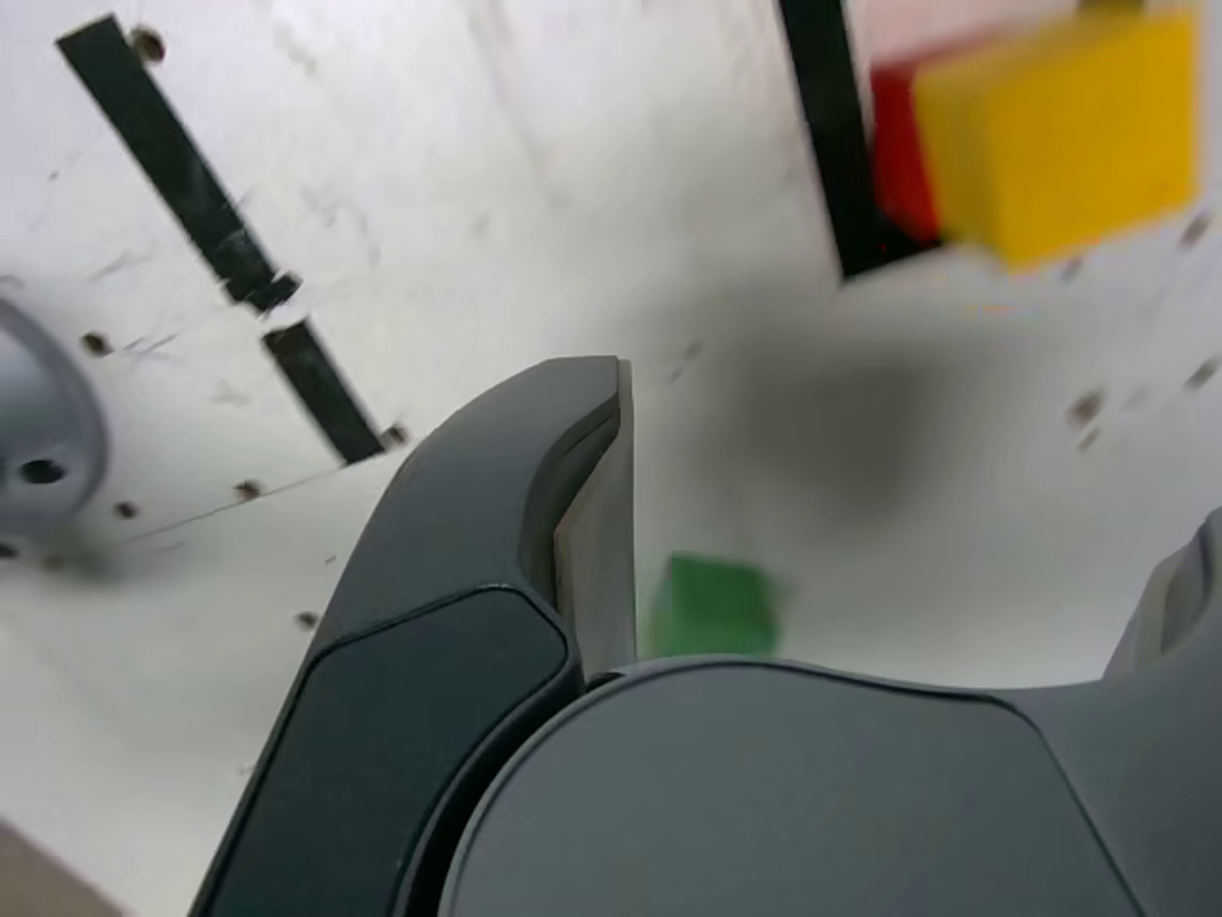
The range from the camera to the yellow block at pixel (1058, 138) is six inches.
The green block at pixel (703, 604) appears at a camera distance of eleven inches.
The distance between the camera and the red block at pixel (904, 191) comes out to eight inches.
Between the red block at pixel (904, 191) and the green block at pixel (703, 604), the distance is six inches.
